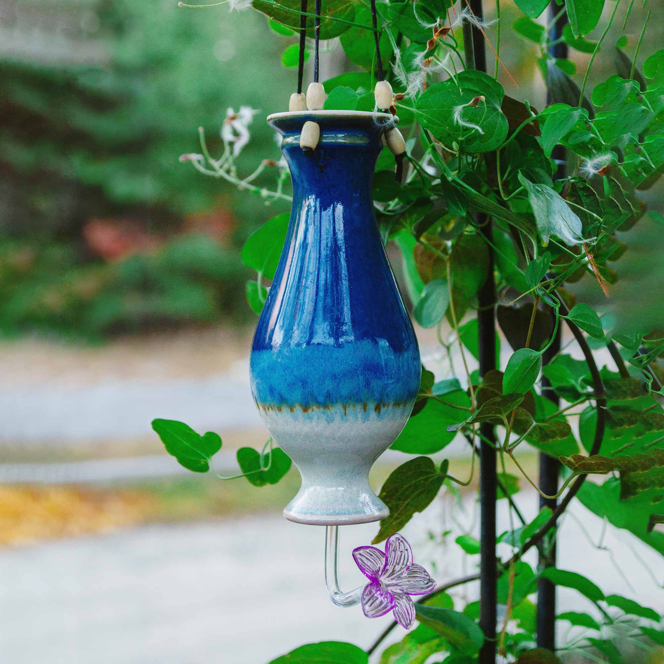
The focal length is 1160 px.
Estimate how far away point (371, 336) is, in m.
0.510
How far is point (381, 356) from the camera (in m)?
0.511
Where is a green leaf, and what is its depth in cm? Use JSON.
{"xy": [462, 113], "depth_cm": 52.7}
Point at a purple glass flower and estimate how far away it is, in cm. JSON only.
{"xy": [391, 580], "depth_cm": 53.3}
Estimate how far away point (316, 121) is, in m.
0.512
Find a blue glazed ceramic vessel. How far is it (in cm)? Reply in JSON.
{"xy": [333, 326], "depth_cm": 50.8}
